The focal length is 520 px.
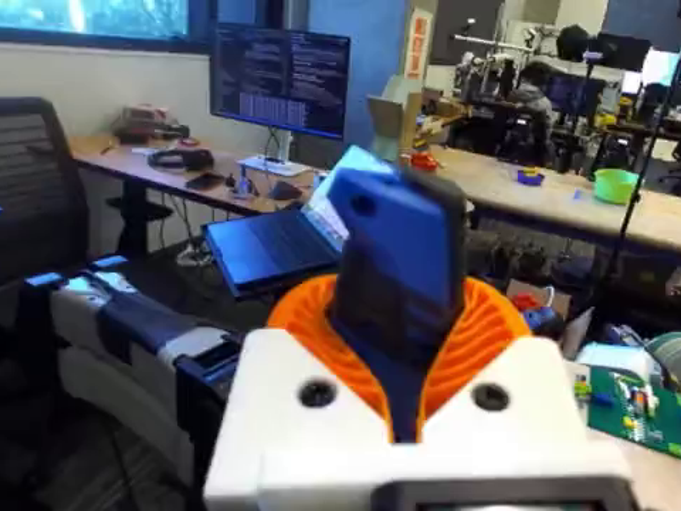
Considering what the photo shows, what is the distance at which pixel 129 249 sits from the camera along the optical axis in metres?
2.024

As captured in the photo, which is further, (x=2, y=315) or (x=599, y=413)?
(x=2, y=315)

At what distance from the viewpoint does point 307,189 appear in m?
1.790

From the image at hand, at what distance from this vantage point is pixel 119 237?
6.884 feet

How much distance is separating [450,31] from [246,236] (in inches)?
209.16

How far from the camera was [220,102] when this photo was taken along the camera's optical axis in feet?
6.617

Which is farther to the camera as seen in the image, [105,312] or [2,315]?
[2,315]

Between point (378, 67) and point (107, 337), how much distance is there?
8.643 ft

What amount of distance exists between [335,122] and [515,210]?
0.764 m

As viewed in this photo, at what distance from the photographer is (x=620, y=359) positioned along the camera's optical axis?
0.835 m

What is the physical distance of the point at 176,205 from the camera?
9.211ft

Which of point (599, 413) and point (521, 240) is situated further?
point (521, 240)

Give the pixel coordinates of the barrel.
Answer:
[396, 256]

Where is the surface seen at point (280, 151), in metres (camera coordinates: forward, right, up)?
(2.014, -0.228, 0.401)

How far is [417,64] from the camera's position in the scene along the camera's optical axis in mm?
3115

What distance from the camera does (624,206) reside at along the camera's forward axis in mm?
2140

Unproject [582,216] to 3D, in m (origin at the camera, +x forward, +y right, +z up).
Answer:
(1.937, 0.938, 0.152)

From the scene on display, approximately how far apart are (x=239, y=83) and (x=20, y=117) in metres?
0.697
